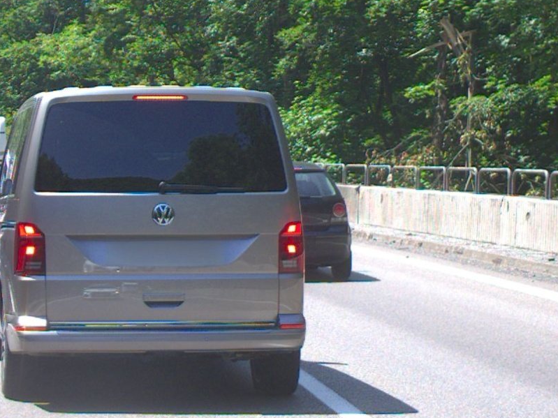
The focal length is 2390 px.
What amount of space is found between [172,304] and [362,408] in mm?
1547

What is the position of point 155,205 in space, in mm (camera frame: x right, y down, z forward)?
(-715, -20, 13860)

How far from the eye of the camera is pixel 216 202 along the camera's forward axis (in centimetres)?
1389

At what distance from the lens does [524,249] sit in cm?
3271

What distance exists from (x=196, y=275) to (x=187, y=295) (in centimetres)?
12

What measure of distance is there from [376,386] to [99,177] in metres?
3.17

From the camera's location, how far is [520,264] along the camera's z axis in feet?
102

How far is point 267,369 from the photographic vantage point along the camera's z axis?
14.8 m

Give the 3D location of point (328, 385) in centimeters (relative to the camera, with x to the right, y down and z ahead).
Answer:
(33, 116, 1591)

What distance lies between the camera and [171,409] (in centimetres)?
1449

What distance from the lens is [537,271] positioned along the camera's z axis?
97.6 feet

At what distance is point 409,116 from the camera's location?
216 feet

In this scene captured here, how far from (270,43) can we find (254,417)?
62011 mm

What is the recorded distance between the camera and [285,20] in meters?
78.9

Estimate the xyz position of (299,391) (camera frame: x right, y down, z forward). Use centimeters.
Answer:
(12, 110, 1449)

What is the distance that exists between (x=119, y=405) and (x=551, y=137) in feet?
133

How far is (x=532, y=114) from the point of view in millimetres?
56350

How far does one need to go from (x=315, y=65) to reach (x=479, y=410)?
206 feet
